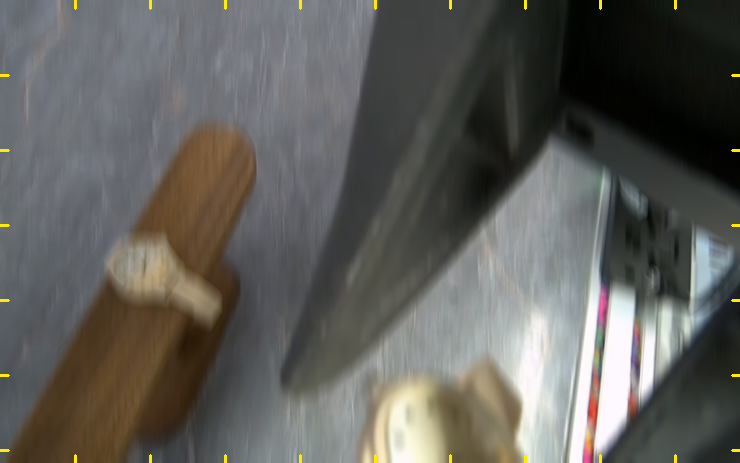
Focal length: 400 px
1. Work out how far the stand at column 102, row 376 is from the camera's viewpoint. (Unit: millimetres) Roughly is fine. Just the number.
216
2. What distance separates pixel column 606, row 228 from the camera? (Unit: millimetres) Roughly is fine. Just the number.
344
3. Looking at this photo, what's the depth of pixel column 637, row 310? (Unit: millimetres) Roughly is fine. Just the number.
322
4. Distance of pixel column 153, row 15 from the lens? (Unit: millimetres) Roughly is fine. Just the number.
441
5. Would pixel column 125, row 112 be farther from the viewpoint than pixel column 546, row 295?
Yes
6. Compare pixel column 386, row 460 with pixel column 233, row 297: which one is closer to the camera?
pixel column 386, row 460
